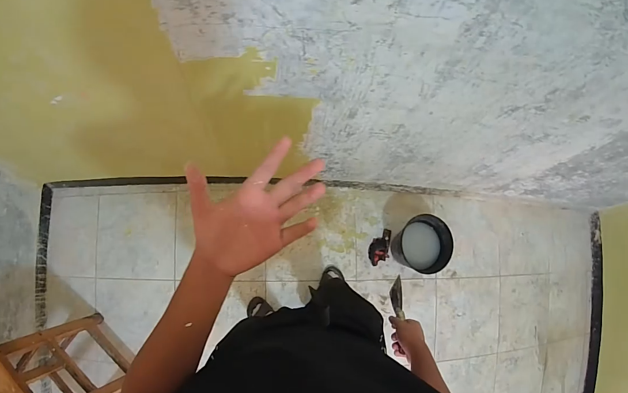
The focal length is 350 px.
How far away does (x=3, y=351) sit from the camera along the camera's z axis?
62.3cm

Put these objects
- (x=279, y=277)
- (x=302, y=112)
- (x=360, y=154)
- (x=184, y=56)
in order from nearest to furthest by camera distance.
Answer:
(x=184, y=56)
(x=302, y=112)
(x=360, y=154)
(x=279, y=277)

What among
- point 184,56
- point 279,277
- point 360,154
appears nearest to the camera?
point 184,56

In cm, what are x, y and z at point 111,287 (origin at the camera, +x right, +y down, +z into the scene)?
(-90.3, 39.4, 136.1)

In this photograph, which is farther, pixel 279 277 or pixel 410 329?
pixel 279 277

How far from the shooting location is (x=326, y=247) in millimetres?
1522

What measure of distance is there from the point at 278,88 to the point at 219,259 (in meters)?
0.482

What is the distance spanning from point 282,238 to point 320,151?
750mm

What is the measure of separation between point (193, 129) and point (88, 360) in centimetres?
116.8

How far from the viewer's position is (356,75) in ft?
2.355

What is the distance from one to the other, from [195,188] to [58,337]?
1127 mm

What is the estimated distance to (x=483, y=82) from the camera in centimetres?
70.0

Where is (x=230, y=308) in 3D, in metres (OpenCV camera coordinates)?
(-0.343, 0.463, 1.381)

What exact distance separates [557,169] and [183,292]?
1.377 m

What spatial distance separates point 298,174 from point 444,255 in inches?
45.35

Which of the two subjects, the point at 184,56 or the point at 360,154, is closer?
the point at 184,56

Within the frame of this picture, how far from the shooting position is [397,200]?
5.246ft

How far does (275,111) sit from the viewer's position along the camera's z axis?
0.890 m

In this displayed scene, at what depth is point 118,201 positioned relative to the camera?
1.437 metres

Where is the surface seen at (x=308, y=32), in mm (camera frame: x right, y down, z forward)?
(-2, -294, 584)

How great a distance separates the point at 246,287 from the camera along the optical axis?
1422 mm

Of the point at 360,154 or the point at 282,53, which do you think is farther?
the point at 360,154

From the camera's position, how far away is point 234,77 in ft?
2.357
